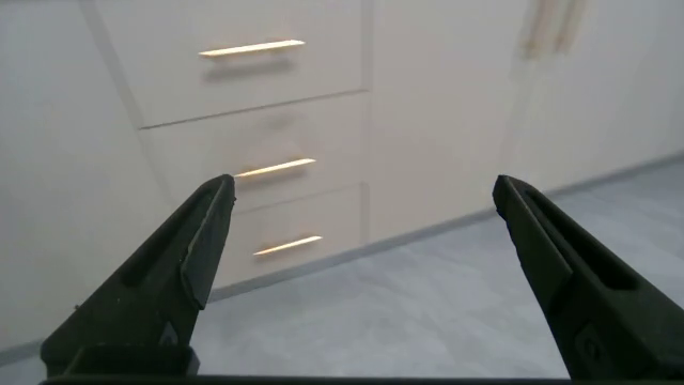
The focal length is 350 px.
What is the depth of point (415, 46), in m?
0.604
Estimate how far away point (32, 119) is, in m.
0.471
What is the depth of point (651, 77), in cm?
90.3
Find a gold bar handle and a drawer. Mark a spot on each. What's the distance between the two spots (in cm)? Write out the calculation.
Gold bar handle: at (300, 162), depth ≈ 64.9 cm
Drawer: at (186, 86), depth ≈ 51.5 cm
Offset in the image plane ≈ 18.5 cm
Depth offset = 64.9 - 51.5 = 13.4 cm
Straight-line distance = √(offset in the image plane² + depth offset²) = √(18.5² + 13.4²) = 22.8 cm
